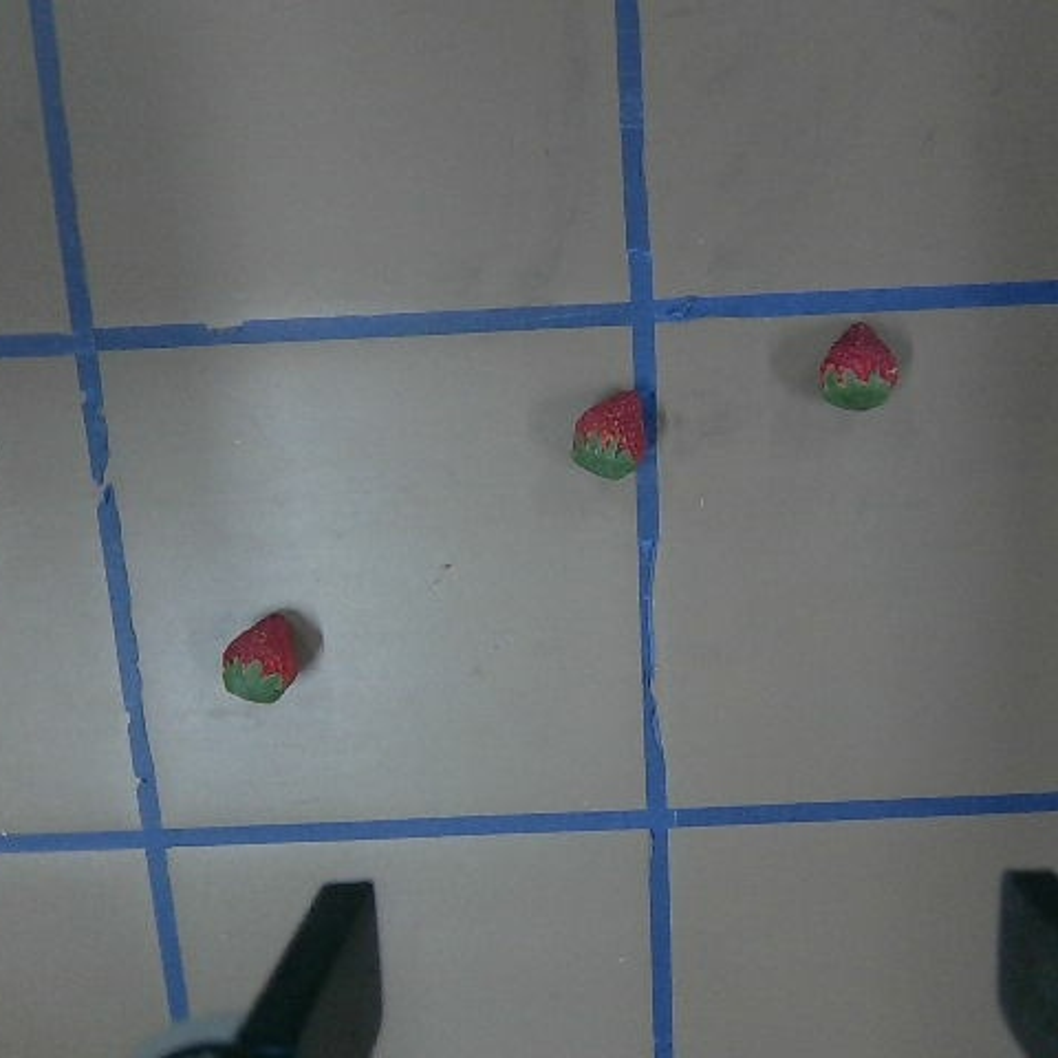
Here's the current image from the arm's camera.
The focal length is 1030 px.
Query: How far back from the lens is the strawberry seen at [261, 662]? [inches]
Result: 17.5 inches
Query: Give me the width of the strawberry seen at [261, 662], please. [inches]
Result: 1.2 inches
